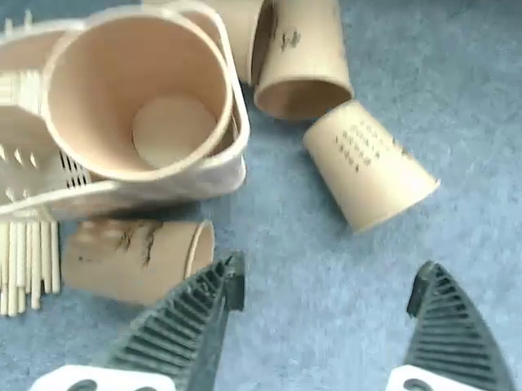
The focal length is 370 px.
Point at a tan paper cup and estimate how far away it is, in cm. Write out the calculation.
Position in the image: (126, 261)
Endpoints: (137, 302), (138, 220)
Apparent size = sqrt((138 - 137)^2 + (302 - 220)^2) = 82 px
Physical size ≈ 5.7 cm
Distance from the camera = focal length * physical size / apparent size = 370 * 5.7 / 82 = 25.7 cm
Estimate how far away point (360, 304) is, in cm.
29.9
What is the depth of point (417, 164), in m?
0.257
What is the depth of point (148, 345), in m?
0.086
